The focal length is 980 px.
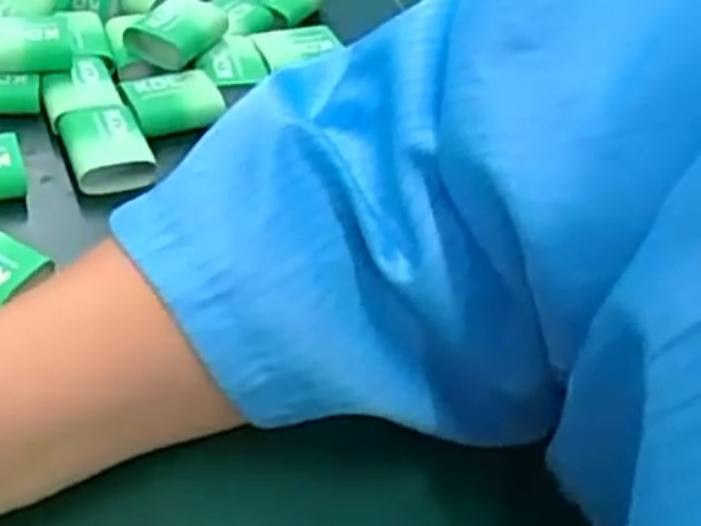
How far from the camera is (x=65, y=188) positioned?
1.323 ft

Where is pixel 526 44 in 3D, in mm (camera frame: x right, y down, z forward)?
(45, -58, 272)

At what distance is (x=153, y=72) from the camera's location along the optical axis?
44.6 centimetres

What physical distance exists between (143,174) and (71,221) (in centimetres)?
3.7

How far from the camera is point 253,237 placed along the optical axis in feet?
0.955

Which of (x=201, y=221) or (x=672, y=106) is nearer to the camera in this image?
(x=672, y=106)

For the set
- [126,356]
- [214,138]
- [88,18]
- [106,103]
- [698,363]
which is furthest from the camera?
[88,18]

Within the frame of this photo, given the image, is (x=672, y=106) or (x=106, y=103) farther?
(x=106, y=103)

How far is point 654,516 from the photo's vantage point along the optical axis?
0.235m

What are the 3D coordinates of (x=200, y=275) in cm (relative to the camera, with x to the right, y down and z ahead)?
(-4.4, 0.4, 28.7)

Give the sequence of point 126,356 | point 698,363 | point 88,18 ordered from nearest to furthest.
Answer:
point 698,363
point 126,356
point 88,18

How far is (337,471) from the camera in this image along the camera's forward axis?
32.9cm

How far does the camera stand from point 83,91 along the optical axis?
1.386ft

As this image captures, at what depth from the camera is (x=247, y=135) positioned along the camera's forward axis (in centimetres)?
30.9

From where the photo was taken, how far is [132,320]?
276mm

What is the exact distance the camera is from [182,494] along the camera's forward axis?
0.313 meters

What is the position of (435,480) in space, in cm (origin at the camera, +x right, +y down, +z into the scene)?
(2.4, 6.8, 33.6)

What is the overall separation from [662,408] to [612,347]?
30 mm

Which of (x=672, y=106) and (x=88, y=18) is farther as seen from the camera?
(x=88, y=18)

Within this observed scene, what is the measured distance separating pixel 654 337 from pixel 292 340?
102 mm

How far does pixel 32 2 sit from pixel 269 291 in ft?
0.786

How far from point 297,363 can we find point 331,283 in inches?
1.04

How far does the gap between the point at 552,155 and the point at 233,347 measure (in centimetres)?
10.2
